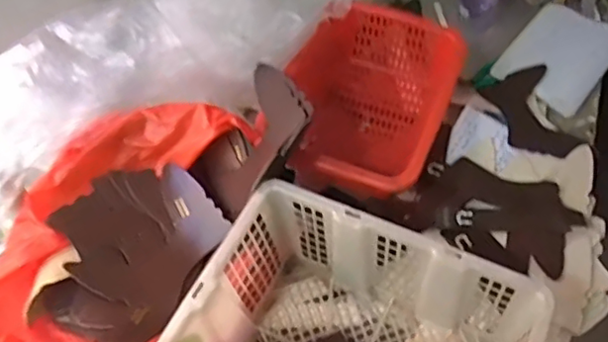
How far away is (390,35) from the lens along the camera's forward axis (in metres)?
0.970

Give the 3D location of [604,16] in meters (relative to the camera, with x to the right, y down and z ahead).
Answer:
(0.542, -0.280, 1.060)

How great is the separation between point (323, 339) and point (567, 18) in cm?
71.5

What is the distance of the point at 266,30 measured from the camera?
878 millimetres

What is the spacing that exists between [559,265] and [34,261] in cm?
65.1

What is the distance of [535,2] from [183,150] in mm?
706

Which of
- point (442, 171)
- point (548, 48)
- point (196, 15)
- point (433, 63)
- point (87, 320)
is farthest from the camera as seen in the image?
point (548, 48)

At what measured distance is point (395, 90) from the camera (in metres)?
0.982

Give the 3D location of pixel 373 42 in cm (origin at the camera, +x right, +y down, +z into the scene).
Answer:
(11.5, -21.0, 99.0)

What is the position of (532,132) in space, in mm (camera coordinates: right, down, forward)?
(347, -58, 897)

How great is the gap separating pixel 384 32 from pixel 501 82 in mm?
203

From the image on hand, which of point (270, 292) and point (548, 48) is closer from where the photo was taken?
point (270, 292)

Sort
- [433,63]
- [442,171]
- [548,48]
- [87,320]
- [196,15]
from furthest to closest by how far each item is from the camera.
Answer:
1. [548,48]
2. [433,63]
3. [442,171]
4. [196,15]
5. [87,320]

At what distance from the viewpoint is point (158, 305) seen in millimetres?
718

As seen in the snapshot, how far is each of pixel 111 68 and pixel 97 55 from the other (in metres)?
0.027

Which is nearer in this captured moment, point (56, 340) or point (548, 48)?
point (56, 340)

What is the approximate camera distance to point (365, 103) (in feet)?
3.237

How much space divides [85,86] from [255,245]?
0.284 m

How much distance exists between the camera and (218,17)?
751 mm

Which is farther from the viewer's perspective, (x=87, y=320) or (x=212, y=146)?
(x=212, y=146)

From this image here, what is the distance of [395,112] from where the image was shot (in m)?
0.983

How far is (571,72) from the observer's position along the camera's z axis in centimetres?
106.7

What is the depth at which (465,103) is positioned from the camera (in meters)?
0.951
